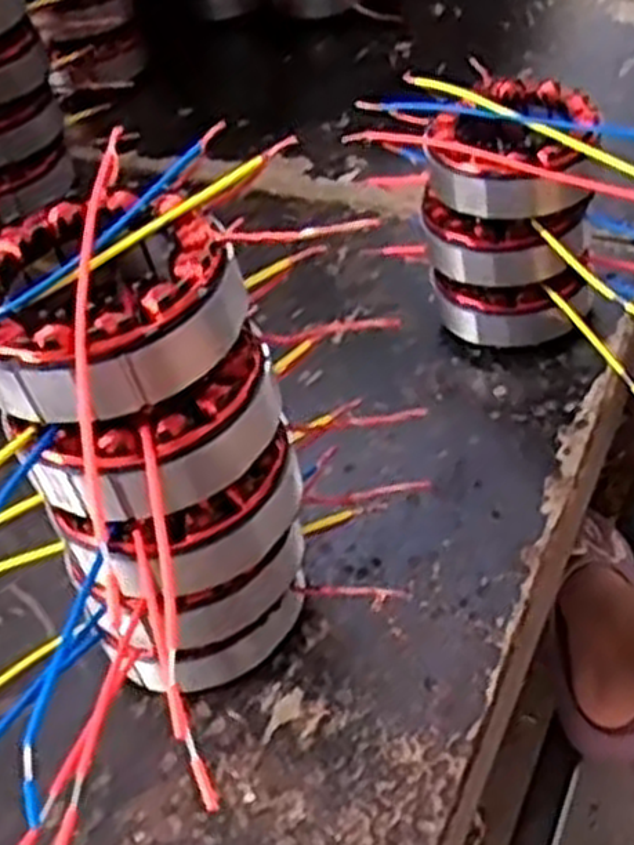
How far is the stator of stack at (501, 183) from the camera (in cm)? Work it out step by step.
Endpoints: (431, 121), (598, 121)
True size ≈ 8.3 cm
Apparent size = 598 − 431 = 167 px
Focal length ≈ 1030 px
Depth = focal length × true size / apparent size = 1030 × 8.3 / 167 = 51.2 cm
